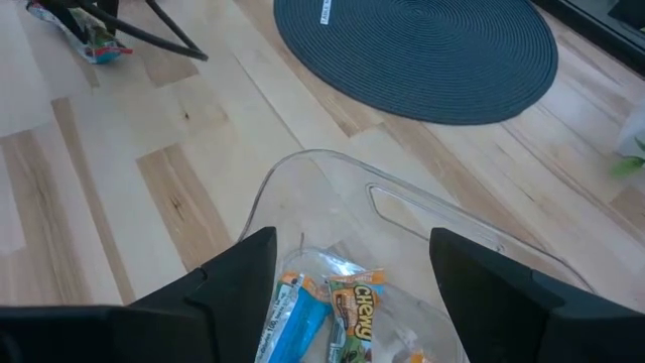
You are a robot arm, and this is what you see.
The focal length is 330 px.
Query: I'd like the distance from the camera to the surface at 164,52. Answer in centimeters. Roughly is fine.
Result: About 35 cm
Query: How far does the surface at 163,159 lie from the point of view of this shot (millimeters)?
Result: About 286 mm
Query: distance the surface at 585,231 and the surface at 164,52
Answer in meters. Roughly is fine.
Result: About 0.45 m
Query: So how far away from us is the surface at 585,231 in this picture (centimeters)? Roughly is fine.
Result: About 29 cm
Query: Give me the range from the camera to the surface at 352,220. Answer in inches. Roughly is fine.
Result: About 11 in
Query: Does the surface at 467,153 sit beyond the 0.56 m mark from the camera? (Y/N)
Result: N
